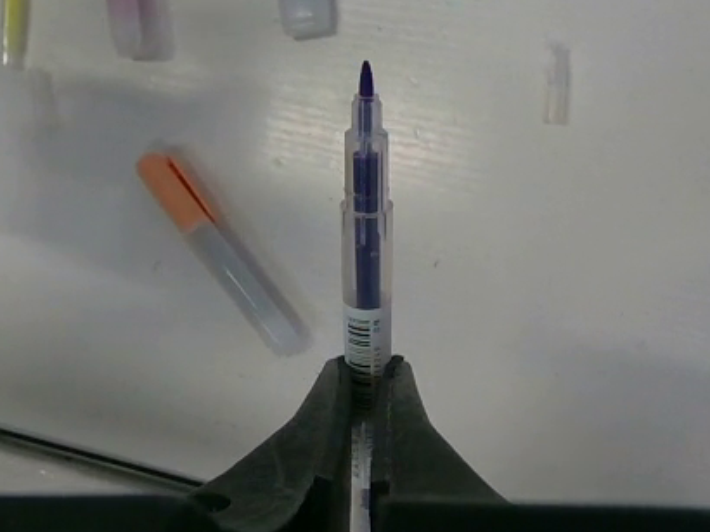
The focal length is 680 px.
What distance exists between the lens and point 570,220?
0.302m

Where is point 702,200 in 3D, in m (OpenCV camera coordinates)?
(0.151, -0.029, 0.287)

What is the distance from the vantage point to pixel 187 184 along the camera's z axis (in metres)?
0.338

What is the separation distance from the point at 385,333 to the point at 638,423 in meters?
0.210

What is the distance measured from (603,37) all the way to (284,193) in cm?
16.3

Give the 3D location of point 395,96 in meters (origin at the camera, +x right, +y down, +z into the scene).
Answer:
(0.019, -0.079, 0.319)

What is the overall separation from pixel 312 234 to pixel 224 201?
0.160 ft

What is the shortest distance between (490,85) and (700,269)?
0.124 metres

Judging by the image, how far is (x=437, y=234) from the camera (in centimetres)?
31.9

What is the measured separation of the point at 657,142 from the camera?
0.290m

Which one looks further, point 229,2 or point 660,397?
point 229,2

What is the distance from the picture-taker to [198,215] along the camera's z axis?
0.332 meters

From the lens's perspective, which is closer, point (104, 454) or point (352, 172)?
point (352, 172)

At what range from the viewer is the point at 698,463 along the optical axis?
294 mm

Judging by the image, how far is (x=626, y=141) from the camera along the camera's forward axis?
29.4cm

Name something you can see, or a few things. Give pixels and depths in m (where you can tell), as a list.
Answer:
- small clear cap (556,84)
- dark purple core (366,226): 0.131 m

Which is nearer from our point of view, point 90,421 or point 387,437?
point 387,437

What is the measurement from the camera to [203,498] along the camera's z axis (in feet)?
0.248
